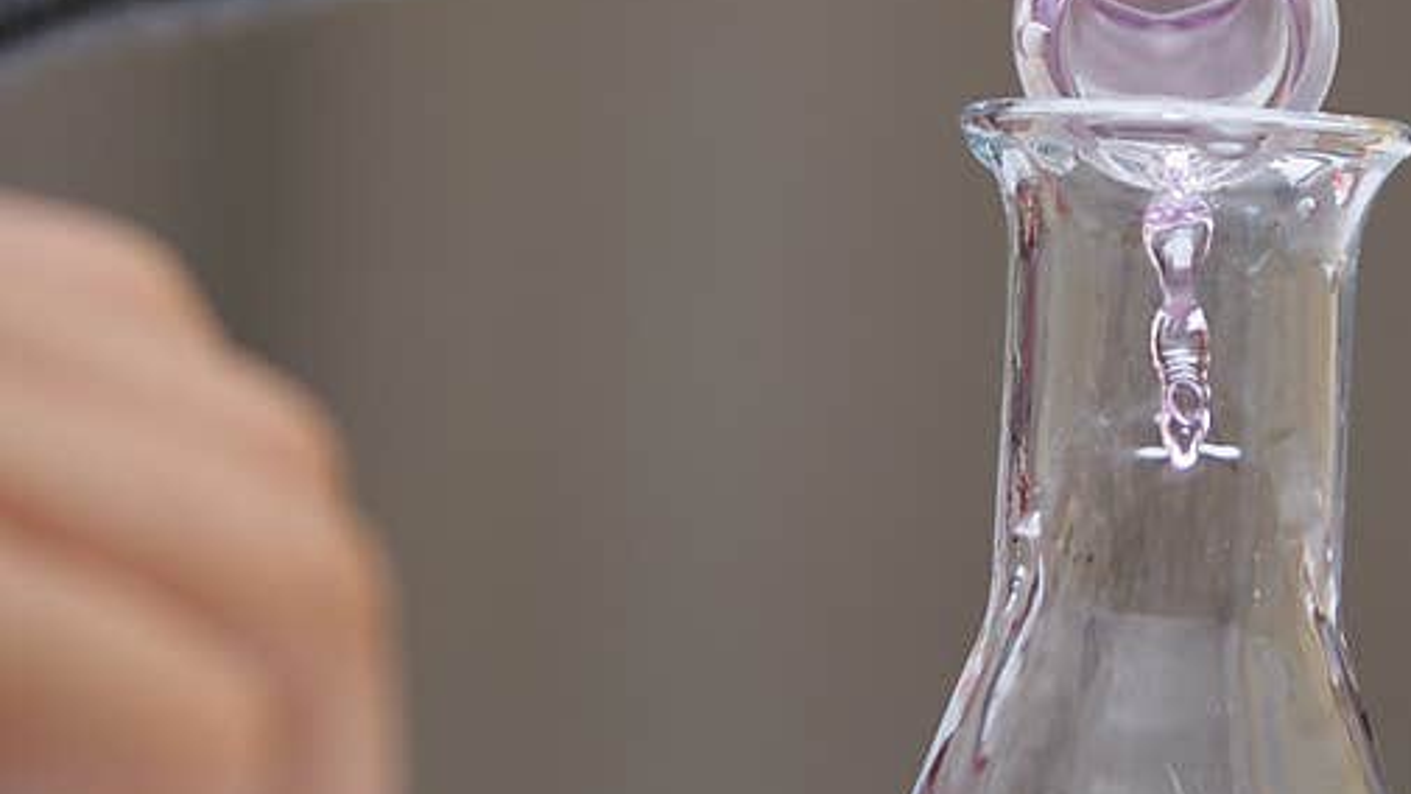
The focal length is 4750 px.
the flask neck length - 3 centimeters
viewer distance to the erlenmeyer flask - 30 centimeters
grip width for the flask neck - 2 centimeters
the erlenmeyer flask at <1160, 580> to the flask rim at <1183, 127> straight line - 3 centimeters
